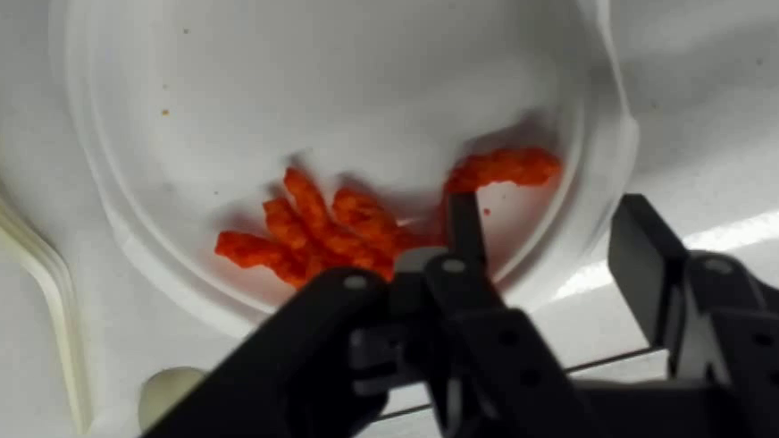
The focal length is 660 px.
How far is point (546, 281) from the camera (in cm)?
17.6
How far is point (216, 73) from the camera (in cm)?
17.6
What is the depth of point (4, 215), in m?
0.197
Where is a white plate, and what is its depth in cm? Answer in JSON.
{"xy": [338, 1], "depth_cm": 16.5}
